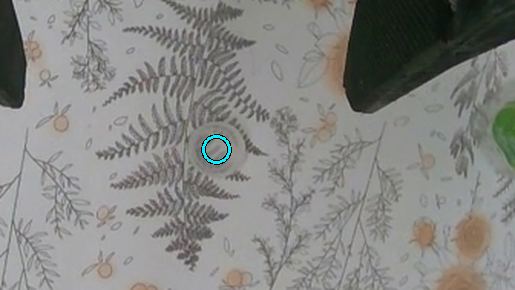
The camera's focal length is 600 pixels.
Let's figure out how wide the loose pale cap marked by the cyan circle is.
Roughly 0.036 m.
